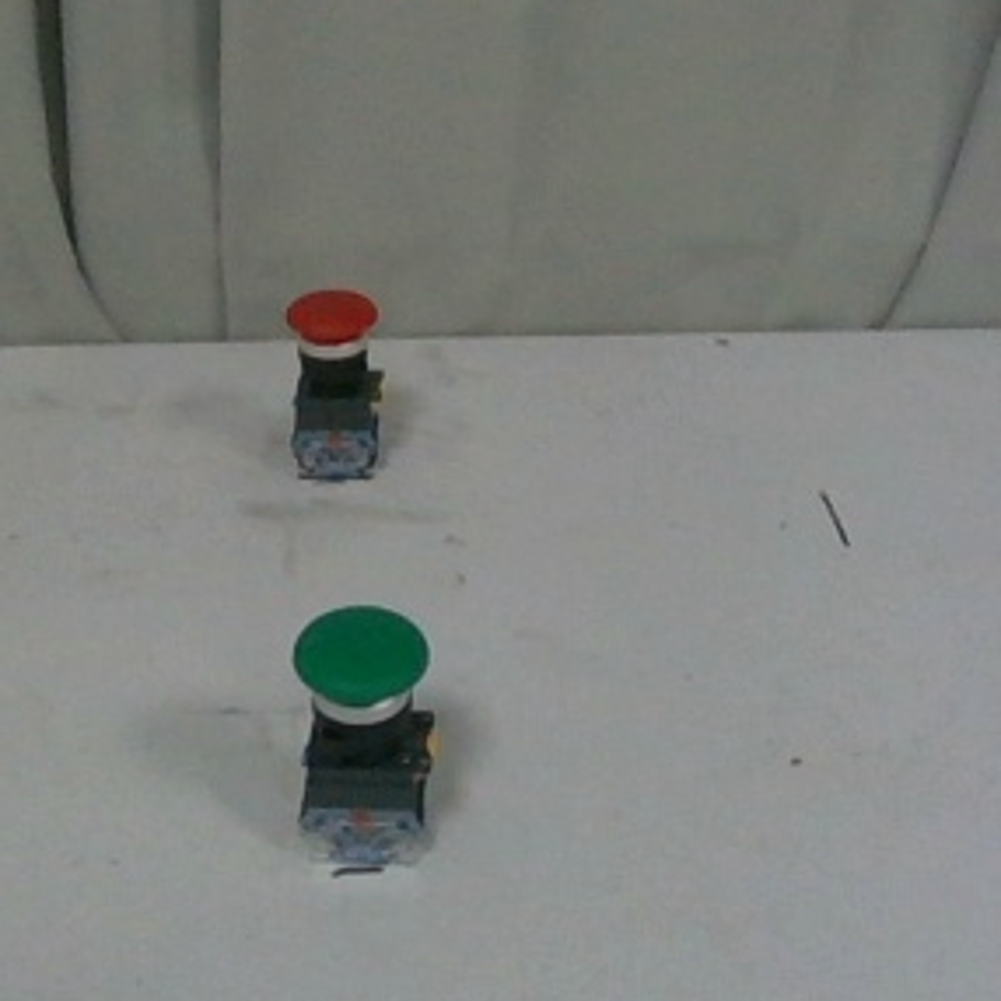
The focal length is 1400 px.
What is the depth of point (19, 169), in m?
0.64
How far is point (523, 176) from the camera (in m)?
0.64
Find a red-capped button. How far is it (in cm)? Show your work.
Position in the image: (323, 316)
Opposite edges: (288, 318), (376, 318)
Size in pixels = 376 - 288 = 88 px
True size ≈ 3.5 cm
Depth = focal length × true size / size in pixels = 1400 × 3.5 / 88 = 55.7 cm
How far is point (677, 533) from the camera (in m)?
0.56
